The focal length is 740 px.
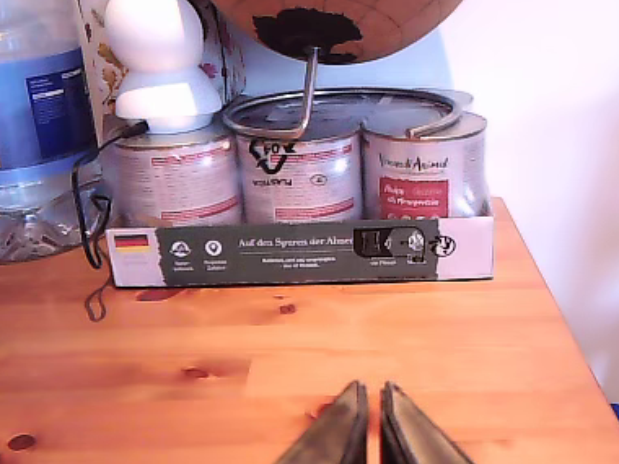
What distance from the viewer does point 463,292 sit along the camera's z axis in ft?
2.06

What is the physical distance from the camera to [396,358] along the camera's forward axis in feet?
1.65

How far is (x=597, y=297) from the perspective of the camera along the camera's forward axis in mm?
842

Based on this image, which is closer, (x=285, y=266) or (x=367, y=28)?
(x=367, y=28)

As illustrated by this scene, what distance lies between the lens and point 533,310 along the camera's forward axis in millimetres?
601

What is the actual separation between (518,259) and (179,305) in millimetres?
313

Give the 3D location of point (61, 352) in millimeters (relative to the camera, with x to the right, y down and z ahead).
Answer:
(-177, 86, 543)

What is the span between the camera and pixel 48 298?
62.6 cm

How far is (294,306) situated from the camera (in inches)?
23.49

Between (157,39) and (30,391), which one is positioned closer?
(30,391)

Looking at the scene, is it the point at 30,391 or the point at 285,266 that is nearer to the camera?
the point at 30,391

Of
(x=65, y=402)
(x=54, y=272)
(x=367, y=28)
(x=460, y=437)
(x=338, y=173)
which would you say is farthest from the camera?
(x=54, y=272)

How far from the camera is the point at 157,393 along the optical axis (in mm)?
499

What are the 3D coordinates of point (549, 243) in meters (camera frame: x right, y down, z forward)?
(0.270, 0.013, 0.818)

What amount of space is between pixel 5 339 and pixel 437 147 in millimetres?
347

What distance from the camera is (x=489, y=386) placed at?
478 mm

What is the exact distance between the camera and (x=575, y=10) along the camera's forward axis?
2.396 feet

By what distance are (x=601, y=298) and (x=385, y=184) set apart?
15.67 inches

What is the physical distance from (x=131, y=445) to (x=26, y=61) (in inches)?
13.54

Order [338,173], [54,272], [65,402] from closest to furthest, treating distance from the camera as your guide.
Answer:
[65,402], [338,173], [54,272]

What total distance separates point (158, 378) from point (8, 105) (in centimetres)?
27.0

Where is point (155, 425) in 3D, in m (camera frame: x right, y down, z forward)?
(-0.094, 0.120, 0.462)
